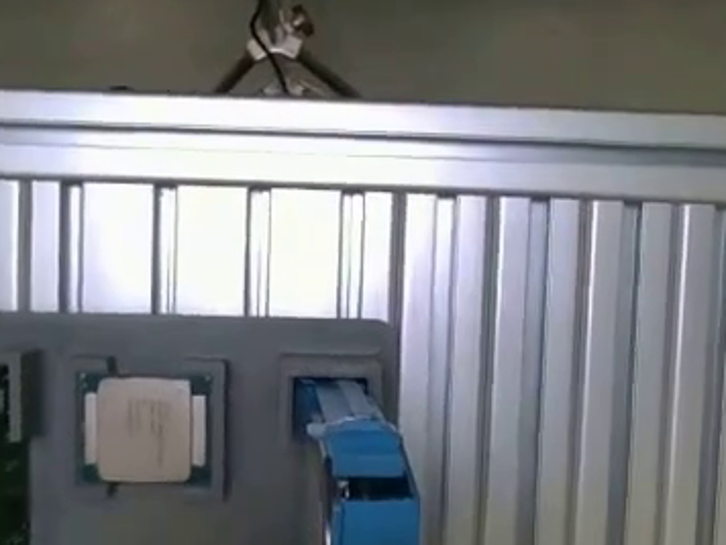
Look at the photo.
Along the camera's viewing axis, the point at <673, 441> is 35.0 centimeters out.
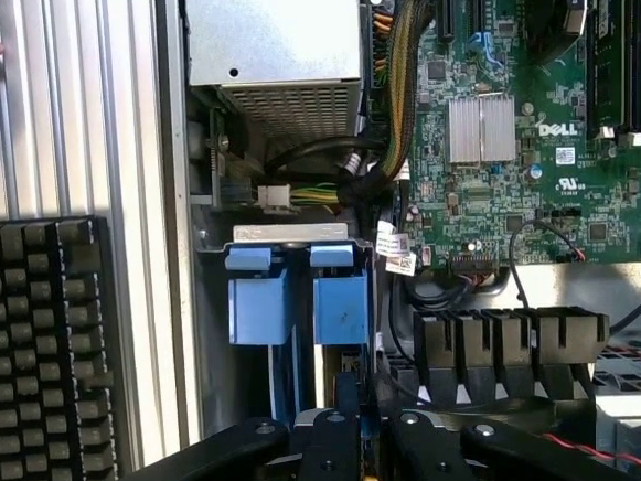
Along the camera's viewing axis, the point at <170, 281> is 33.8 centimeters out.
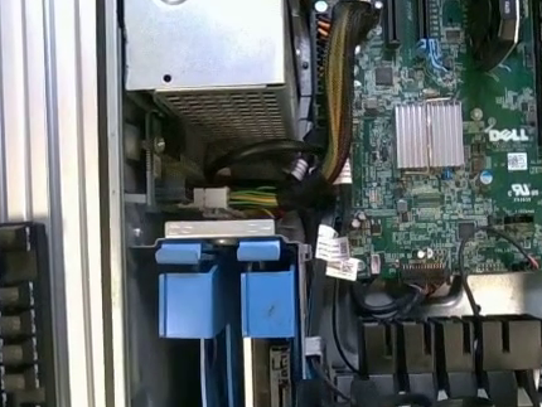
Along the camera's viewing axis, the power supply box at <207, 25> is 20.0 centimeters out.
